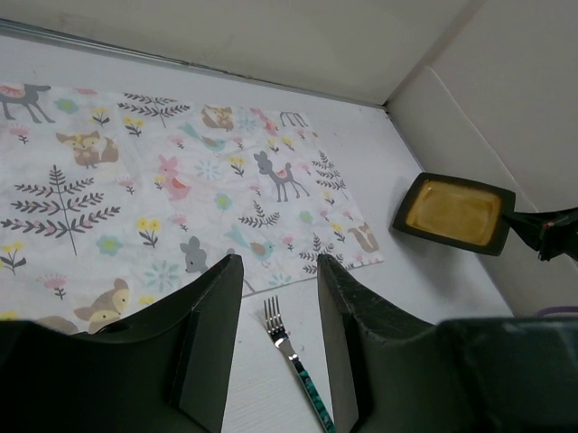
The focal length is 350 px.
### What's the as-the-crow-flies distance from the plate at pixel 453,214 to the fork at pixel 291,350? Measure in m.
My estimate is 0.426 m.

### I'd like the distance from the camera to the fork at pixel 291,350. Measure in m.
The fork at pixel 291,350 sits about 0.443 m away.

### How much farther from the viewer is the plate at pixel 453,214 than point 284,240? Measure in m.
0.138 m farther.

